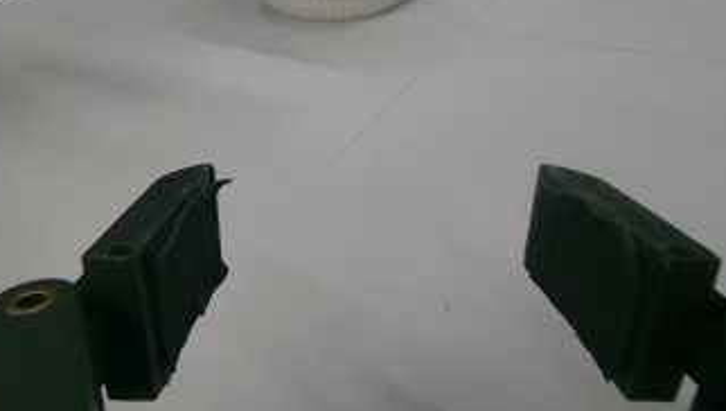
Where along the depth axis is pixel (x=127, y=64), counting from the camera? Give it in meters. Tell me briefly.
Seen from the camera, pixel (x=127, y=64) lies at a depth of 0.318 m.
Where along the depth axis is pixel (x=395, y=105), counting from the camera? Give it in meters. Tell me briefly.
Seen from the camera, pixel (x=395, y=105) lies at a depth of 0.238 m.
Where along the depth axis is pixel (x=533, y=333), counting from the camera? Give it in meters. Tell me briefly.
Seen from the camera, pixel (x=533, y=333) lies at a depth of 0.145 m.
